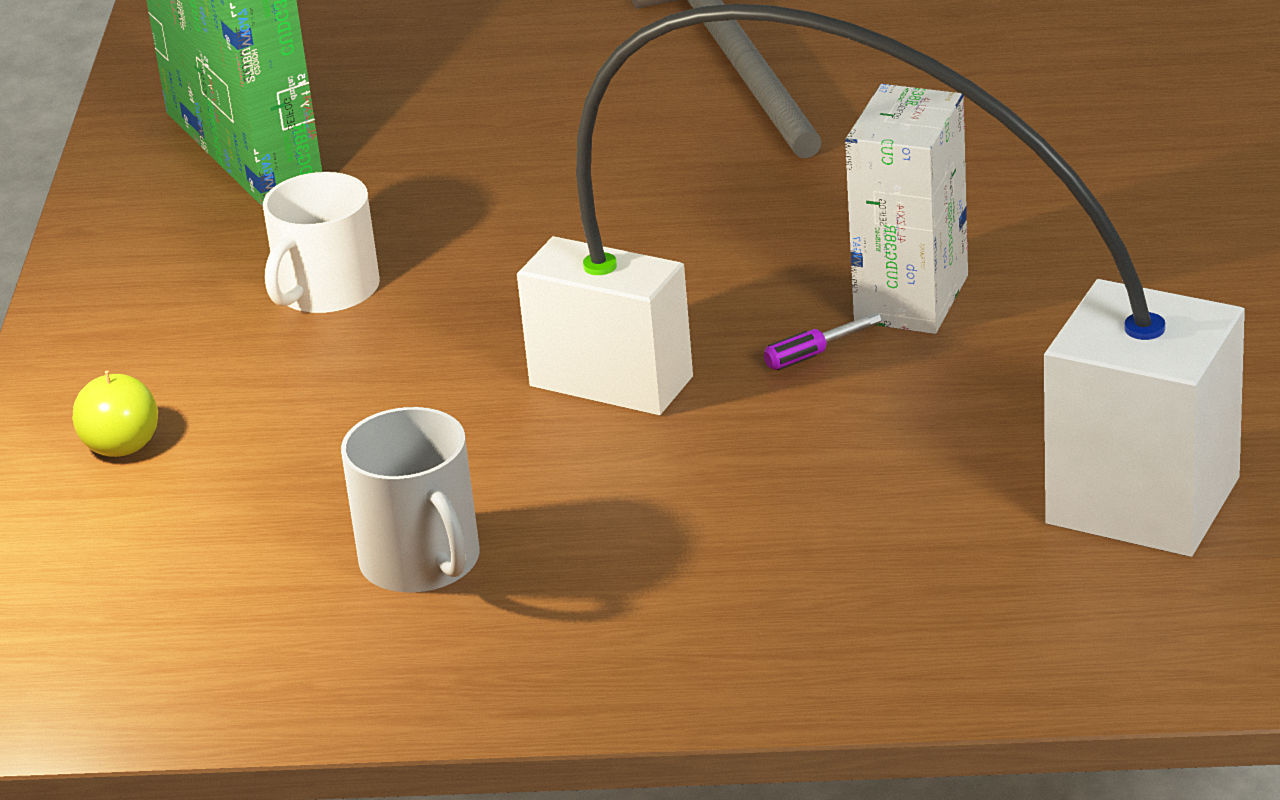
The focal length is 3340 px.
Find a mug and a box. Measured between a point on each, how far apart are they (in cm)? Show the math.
Mug: at (320, 243), depth ≈ 259.1 cm
Box: at (907, 206), depth ≈ 247.7 cm
Difference in the image plane ≈ 44.7 cm
Depth difference = 259.1 - 247.7 = 11.4 cm
Total distance = √(difference in the image plane² + depth difference²) = √(44.7² + 11.4²) = 46.1 cm
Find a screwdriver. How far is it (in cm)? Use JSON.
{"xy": [811, 343], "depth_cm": 250.8}
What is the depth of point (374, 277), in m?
2.642
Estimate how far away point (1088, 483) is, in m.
2.287
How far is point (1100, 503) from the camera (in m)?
2.292
